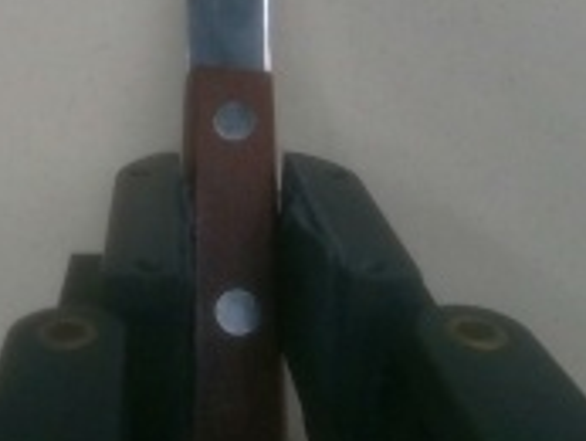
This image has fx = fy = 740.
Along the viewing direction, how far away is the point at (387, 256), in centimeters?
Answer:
About 7.7 cm from the camera.
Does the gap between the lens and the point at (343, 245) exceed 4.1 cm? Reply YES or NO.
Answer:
YES.
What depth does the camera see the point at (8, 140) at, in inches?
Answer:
The camera is 4.9 in from the point at (8, 140).
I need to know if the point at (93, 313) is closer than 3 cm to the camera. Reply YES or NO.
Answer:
NO.
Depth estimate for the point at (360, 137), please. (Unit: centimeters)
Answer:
Looks like 13.1 cm.
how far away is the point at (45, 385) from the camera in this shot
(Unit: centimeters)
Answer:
5.9 cm from the camera.
